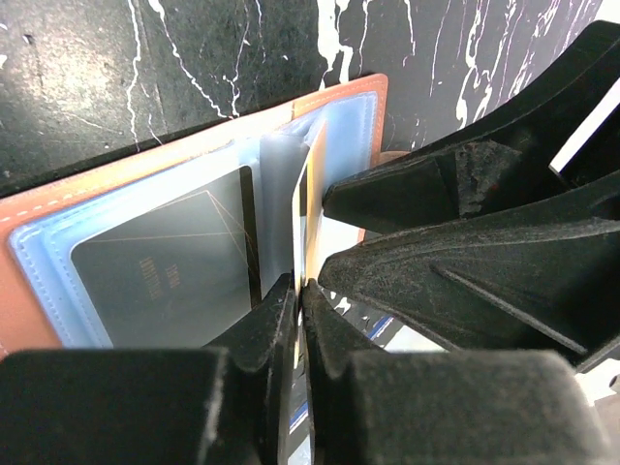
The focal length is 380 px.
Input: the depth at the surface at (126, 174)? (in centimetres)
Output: 8.9 cm.
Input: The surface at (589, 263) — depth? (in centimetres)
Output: 10.7 cm.
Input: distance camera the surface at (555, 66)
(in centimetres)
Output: 14.1 cm.
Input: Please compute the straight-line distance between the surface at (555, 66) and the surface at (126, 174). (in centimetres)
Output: 15.5 cm.
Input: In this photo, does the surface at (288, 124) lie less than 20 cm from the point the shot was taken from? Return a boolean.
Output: True
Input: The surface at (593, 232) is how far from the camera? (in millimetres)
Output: 93 mm.
